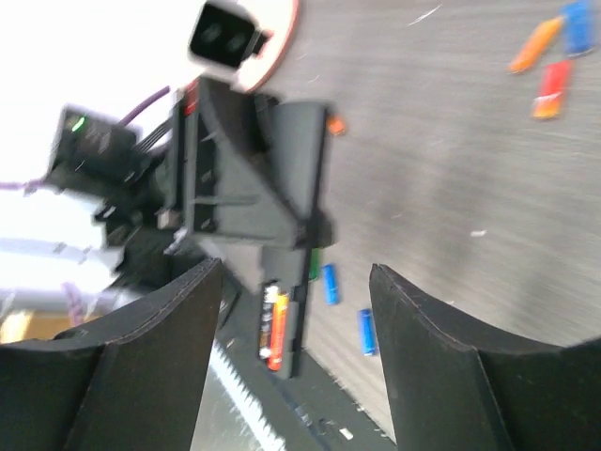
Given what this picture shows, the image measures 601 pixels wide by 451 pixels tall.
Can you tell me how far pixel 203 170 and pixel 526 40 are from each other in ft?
0.924

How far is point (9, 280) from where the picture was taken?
66.7cm

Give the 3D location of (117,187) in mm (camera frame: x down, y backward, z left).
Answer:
(-29, -283, 143)

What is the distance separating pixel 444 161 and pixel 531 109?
0.076 metres

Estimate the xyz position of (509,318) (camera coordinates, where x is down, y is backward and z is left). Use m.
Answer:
(0.069, -0.268, -0.153)

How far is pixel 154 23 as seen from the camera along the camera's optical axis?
659 millimetres

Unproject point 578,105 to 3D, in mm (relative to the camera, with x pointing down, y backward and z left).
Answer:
(-86, -263, -200)

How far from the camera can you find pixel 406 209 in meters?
0.349

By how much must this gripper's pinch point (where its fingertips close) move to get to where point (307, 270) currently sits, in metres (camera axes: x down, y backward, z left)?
(0.005, -0.039, -0.006)

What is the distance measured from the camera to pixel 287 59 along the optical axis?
54.0 cm

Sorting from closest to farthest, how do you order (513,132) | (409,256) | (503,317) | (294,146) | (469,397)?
1. (469,397)
2. (294,146)
3. (503,317)
4. (513,132)
5. (409,256)

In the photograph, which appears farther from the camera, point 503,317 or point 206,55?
point 503,317

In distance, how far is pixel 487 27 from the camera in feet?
1.066

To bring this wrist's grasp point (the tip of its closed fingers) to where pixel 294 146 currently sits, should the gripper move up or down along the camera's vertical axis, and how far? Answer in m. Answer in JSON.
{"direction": "up", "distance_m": 0.058}

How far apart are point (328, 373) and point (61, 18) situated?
0.670 m

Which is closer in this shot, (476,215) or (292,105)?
(292,105)

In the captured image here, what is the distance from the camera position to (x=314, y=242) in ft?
0.610

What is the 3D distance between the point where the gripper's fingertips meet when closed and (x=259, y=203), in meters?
0.057

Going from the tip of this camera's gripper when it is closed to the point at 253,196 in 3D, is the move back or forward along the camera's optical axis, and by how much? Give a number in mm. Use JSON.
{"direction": "forward", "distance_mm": 49}

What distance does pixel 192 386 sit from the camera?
11.2 cm

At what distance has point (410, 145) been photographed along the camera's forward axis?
1.177 ft

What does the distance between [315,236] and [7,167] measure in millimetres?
679

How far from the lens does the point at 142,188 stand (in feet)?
0.978

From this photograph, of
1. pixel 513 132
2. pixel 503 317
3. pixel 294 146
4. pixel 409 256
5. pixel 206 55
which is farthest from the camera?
pixel 409 256

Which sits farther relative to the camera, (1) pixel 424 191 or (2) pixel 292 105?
(1) pixel 424 191

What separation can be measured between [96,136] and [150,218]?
88 mm

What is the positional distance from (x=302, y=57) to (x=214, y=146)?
34.7 centimetres
